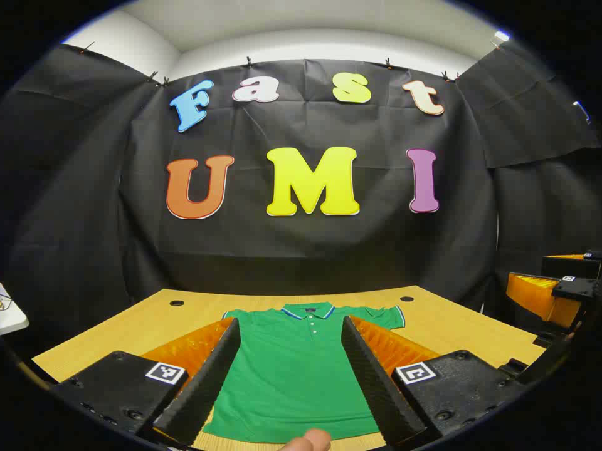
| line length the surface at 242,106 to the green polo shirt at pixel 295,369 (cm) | 102 |
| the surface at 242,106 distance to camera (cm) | 70 |
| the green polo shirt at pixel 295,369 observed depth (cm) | 30 |
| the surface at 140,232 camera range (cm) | 63 |
